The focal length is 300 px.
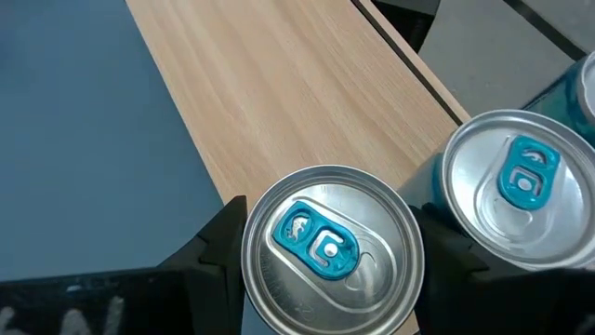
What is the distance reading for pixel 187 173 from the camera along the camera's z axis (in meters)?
0.283

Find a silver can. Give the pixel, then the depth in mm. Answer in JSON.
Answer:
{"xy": [327, 250], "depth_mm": 82}

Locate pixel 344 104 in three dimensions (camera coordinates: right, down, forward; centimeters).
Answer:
(3.7, -5.5, 25.5)

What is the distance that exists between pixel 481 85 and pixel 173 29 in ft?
3.924

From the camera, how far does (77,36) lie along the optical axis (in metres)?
0.340

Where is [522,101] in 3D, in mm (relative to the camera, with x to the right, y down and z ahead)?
(832, -255, 1115)

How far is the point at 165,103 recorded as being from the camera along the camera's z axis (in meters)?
0.309

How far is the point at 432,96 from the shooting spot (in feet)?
0.842

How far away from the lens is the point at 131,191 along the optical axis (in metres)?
0.278

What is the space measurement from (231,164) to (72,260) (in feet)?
0.544

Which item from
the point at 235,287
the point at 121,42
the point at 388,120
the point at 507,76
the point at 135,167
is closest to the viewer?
the point at 235,287

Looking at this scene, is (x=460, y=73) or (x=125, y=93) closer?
(x=125, y=93)

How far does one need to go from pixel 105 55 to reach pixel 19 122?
0.109m

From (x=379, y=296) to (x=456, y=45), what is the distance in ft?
4.565

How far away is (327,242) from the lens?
0.084m

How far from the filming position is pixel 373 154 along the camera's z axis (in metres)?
0.240

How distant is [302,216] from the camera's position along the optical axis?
0.087m

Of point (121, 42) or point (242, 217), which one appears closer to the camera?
point (242, 217)
